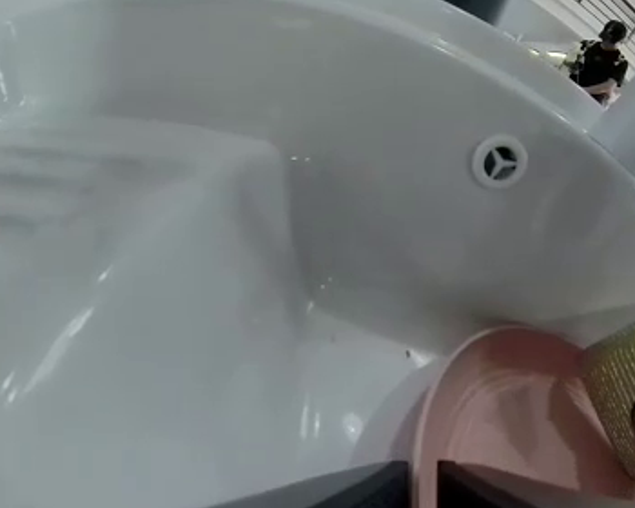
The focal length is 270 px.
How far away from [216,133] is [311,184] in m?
0.048

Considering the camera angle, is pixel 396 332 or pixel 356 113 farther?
pixel 396 332

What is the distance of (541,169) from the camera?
0.355 feet

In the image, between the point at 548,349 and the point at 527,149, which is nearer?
the point at 527,149

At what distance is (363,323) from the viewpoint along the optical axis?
157 mm

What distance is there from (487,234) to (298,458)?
154mm

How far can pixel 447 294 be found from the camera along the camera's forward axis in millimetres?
154

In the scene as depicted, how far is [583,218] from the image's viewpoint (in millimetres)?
110

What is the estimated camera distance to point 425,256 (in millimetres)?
146

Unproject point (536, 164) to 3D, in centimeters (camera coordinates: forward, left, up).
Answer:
(10.8, -10.1, 5.2)

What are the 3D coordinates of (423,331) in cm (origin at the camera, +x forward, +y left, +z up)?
(15.7, -6.5, -4.7)

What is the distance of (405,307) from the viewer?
6.30 inches

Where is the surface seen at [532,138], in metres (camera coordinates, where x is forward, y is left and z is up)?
(0.104, -0.094, 0.062)

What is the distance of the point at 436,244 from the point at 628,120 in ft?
0.481

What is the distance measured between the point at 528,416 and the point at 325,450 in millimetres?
135

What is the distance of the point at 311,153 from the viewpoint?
0.431ft

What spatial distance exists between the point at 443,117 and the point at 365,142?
3.6cm

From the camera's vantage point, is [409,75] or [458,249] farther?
[458,249]

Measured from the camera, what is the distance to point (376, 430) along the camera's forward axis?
12.4cm

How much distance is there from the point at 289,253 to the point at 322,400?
7.7cm

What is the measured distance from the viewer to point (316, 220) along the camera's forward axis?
0.145 m
